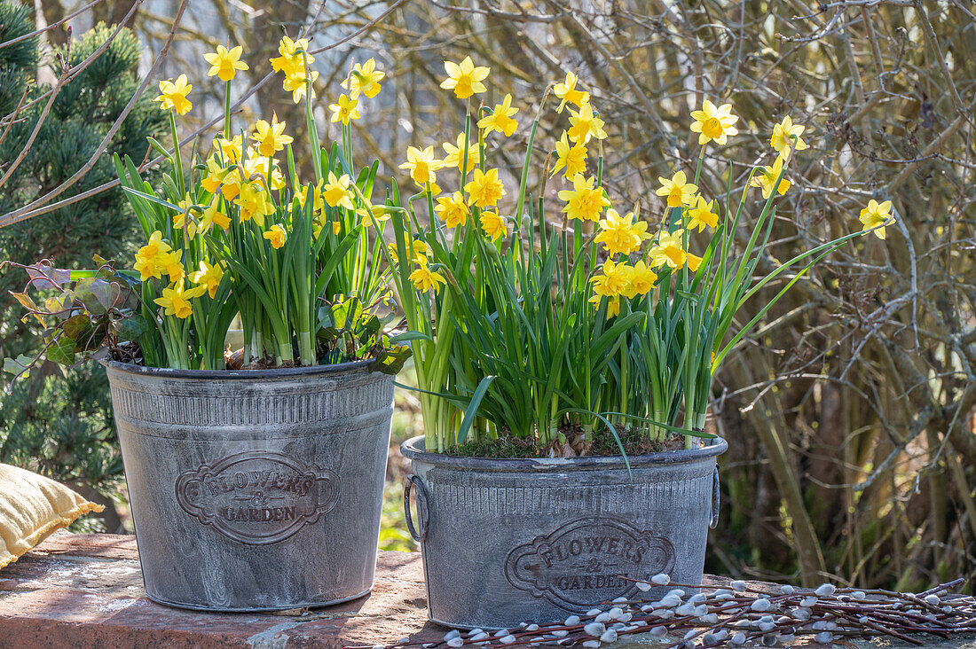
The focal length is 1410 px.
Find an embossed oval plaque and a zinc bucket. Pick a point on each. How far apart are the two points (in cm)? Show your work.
Embossed oval plaque: at (588, 561), depth ≈ 110.9 cm
Zinc bucket: at (555, 531), depth ≈ 110.1 cm
Gap across the image ≈ 3.7 cm
Depth gap = 110.9 − 110.1 = 0.8 cm
Distance = √(gap across the image² + depth gap²) = √(3.7² + 0.8²) = 3.8 cm
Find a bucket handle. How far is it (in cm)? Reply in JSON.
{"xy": [420, 509], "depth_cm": 114.1}
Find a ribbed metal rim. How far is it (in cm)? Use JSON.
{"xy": [558, 465], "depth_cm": 109.2}
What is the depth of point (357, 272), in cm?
123.0
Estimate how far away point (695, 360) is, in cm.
114.1
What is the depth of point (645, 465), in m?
1.103
